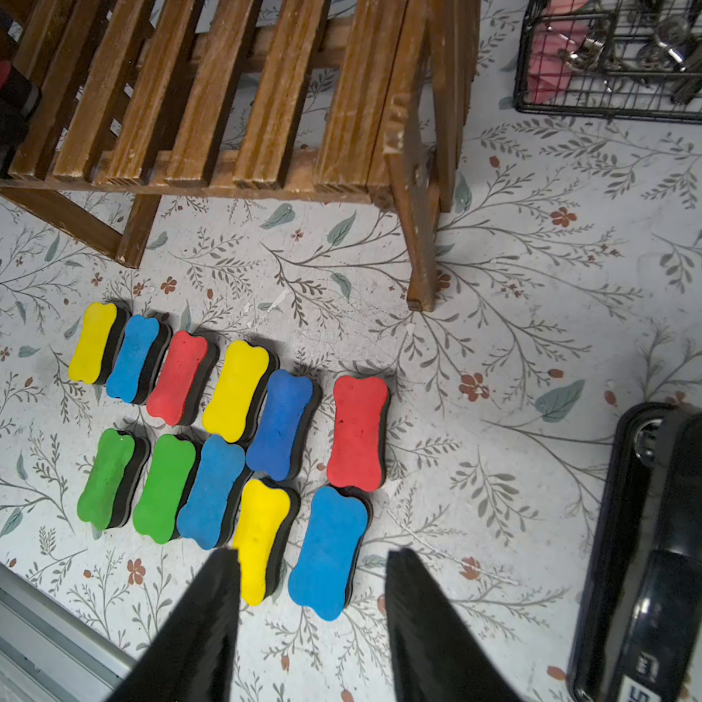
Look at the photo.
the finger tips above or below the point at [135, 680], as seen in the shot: above
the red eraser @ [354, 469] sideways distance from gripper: right 25 millimeters
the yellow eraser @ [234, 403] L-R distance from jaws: left 65 millimeters
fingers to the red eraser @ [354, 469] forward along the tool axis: 138 millimeters
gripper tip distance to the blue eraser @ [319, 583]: 186 millimeters
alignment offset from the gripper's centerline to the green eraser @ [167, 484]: left 117 millimeters, then down 141 millimeters
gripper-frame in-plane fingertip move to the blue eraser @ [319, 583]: right 2 millimeters, then down 156 millimeters
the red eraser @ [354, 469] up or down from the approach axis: down
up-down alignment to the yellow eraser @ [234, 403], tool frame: down 88 millimeters
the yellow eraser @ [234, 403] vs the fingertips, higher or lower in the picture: higher
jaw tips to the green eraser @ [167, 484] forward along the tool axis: 167 millimeters
